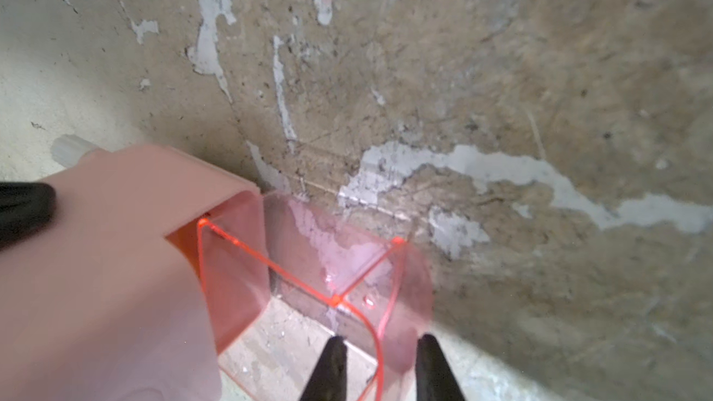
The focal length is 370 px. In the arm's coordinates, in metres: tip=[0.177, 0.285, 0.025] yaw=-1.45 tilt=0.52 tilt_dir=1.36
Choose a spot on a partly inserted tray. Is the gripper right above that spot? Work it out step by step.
Partly inserted tray: pixel (391, 302)
Going straight down, the gripper lands at: (408, 311)
Offset right in the image ≈ -0.006 m
Offset up in the image ≈ 0.001 m
Image right, in the arm's axes = (cos(yaw), sin(yaw)) = (cos(-1.45), sin(-1.45)) = (0.121, -0.993)
Image up, in the arm's axes = (-sin(yaw), cos(yaw)) = (0.993, 0.121)
Move = offset right * image right + offset up * image up = -0.006 * (0.121, -0.993) + 0.001 * (0.993, 0.121) = (0.000, 0.006) m
New position = tip + move = (0.177, 0.285) + (0.000, 0.006) = (0.177, 0.291) m
Length of the move = sqrt(0.000^2 + 0.006^2) = 0.006 m
Lined up (within 0.02 m)? 0.006 < 0.02, so yes
